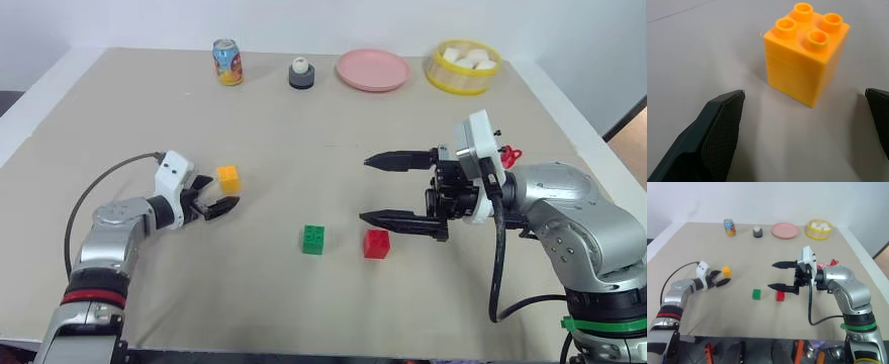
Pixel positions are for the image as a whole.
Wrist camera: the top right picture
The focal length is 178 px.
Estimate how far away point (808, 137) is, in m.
0.089
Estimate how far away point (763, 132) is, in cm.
9.1
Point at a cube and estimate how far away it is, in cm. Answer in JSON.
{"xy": [803, 64], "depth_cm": 8.0}
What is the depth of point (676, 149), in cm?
5.5
